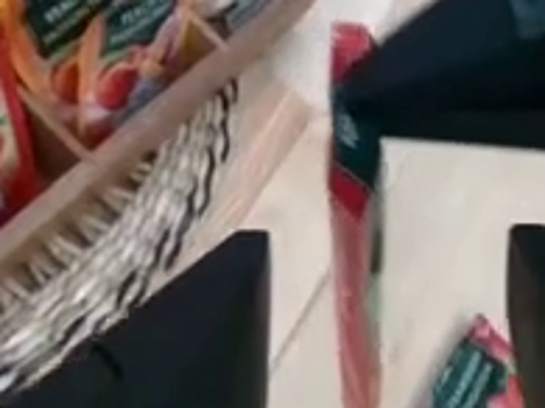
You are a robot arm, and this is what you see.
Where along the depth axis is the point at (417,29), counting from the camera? roughly 16.4 centimeters
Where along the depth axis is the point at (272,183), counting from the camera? roughly 41.8 centimeters
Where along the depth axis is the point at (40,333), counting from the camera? roughly 35.2 centimeters
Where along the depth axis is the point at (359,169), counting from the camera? roughly 16.0 centimeters
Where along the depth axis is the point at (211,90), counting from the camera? roughly 39.1 centimeters
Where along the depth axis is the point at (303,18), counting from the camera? roughly 45.9 centimeters
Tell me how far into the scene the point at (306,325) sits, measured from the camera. roughly 39.9 centimeters
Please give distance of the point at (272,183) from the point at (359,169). roughly 25.8 centimeters
